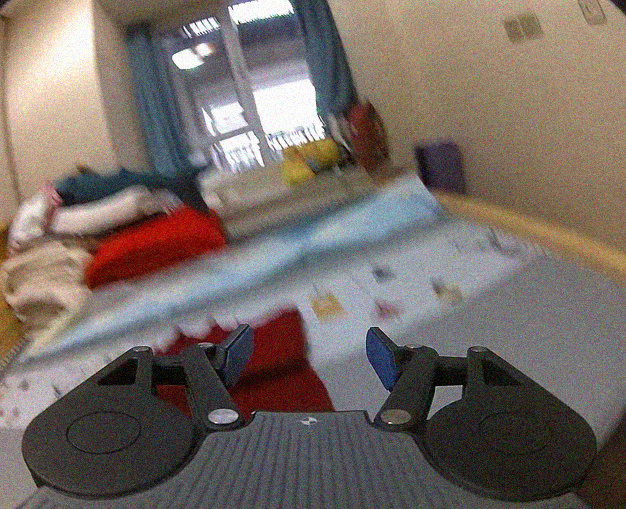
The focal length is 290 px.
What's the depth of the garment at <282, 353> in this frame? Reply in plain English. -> The camera's distance to the garment at <282, 353> comes out to 0.508 meters.
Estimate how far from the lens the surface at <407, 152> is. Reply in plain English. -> The depth of the surface at <407, 152> is 1.504 meters.
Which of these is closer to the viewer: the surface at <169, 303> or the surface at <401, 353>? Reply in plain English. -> Of the surface at <169, 303> and the surface at <401, 353>, the one in front from the camera's view is the surface at <401, 353>.
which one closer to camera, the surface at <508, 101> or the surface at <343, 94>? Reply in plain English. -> From the camera's viewpoint, the closer of the surface at <508, 101> and the surface at <343, 94> is the surface at <508, 101>.
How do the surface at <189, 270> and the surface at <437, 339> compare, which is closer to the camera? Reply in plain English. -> When the surface at <189, 270> and the surface at <437, 339> are compared by distance to the camera, the closer is the surface at <437, 339>.
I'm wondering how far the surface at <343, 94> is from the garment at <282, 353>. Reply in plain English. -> The straight-line distance between the garment at <282, 353> and the surface at <343, 94> is 1.903 meters.
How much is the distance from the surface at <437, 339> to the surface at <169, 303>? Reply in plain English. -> The Euclidean distance from the surface at <437, 339> to the surface at <169, 303> measures 0.788 meters.
